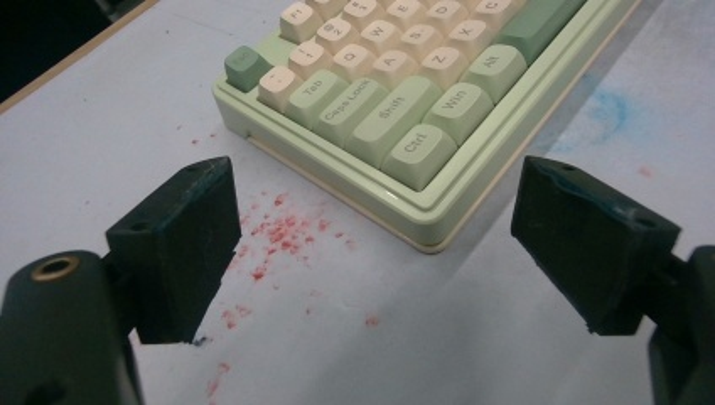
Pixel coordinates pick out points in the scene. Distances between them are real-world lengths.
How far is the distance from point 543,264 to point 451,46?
10.2cm

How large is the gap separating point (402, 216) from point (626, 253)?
0.219ft

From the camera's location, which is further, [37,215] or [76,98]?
[76,98]

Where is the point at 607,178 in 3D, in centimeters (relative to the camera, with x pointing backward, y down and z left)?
(-13.0, -0.9, -9.0)

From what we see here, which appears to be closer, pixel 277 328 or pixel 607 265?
pixel 607 265

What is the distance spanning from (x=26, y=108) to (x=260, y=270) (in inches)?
12.23

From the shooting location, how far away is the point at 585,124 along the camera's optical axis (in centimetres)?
14.5

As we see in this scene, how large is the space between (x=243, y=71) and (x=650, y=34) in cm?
18.3

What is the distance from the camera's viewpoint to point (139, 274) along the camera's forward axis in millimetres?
69

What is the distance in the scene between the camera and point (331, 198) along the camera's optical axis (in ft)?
0.530

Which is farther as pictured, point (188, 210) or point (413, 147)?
point (413, 147)

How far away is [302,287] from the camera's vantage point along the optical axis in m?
0.141

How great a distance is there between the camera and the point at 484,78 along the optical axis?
135 mm

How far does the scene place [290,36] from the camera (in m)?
0.186

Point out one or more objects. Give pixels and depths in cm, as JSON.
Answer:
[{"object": "Ctrl key", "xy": [419, 145], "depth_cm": 12.6}]

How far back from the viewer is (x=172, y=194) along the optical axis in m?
0.081

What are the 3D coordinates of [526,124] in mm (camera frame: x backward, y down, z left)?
(-137, -29, -64)

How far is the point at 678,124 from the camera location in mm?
133
